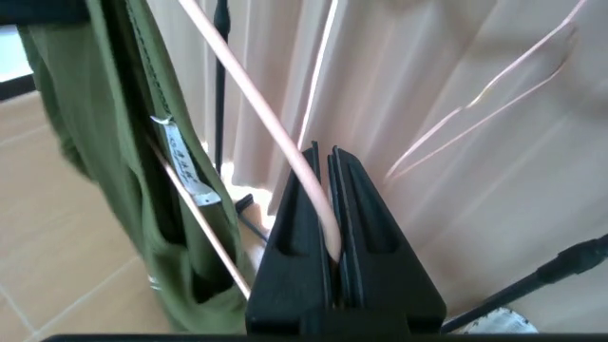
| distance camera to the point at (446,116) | 22.4 inches |
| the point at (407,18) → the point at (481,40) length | 4.6 inches |
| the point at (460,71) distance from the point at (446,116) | 3.6 inches |
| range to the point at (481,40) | 17.9 inches |
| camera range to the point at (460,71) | 19.7 inches |
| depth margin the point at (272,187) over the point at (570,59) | 25.0 inches |
